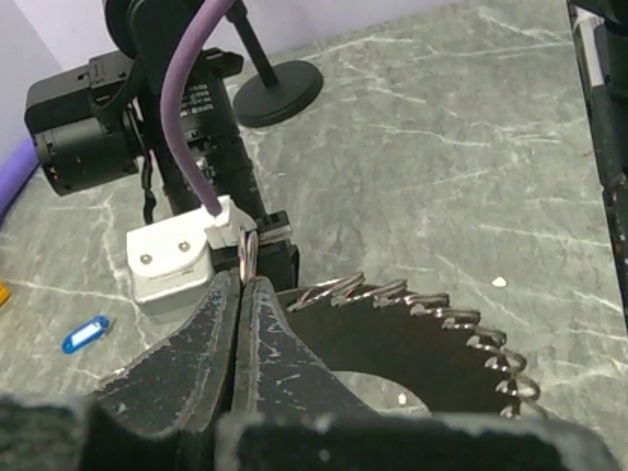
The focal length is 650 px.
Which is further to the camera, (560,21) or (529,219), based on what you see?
(560,21)

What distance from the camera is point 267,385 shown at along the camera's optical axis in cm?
8.5

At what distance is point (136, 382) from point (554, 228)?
43.3 centimetres

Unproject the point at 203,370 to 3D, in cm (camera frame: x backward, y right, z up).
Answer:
(-9.0, -1.5, -1.9)

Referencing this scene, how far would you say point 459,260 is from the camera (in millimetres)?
485

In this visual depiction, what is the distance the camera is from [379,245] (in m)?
0.53

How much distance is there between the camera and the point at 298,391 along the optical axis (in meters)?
0.08

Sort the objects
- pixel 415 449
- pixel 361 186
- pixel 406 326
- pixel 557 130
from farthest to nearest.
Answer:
pixel 361 186, pixel 557 130, pixel 406 326, pixel 415 449

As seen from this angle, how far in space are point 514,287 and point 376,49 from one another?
396 mm

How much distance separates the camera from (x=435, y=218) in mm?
523

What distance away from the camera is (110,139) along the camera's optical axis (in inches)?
14.99

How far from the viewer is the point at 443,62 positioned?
676 mm

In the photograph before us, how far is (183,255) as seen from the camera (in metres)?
0.31

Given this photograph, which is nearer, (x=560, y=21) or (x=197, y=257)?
(x=197, y=257)

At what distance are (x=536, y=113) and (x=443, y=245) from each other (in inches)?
6.22

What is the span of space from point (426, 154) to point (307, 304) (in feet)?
1.46

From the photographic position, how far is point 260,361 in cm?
9.3

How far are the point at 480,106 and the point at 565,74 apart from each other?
0.252 feet

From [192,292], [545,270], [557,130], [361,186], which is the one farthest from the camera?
[361,186]

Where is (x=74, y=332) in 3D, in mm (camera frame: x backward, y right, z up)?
(-587, -219, -89)

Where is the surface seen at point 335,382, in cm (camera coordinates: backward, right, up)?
(-8.7, 0.3, -1.9)

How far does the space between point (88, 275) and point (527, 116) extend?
444 mm

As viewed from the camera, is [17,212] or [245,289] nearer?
[245,289]
